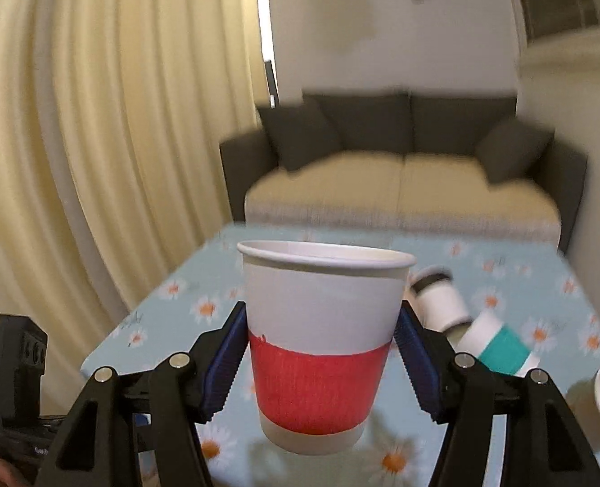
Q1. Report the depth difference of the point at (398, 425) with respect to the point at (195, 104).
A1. -813 millimeters

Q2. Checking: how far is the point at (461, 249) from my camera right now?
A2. 471 millimeters

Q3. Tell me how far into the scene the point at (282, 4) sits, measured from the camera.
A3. 1168 millimeters

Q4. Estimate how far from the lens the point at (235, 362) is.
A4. 94 millimeters

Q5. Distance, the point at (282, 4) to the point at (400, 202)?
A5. 1398 millimeters

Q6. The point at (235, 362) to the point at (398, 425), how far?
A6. 225 millimeters

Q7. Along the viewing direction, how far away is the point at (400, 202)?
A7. 819 millimeters

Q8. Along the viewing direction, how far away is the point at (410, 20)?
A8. 980 millimeters

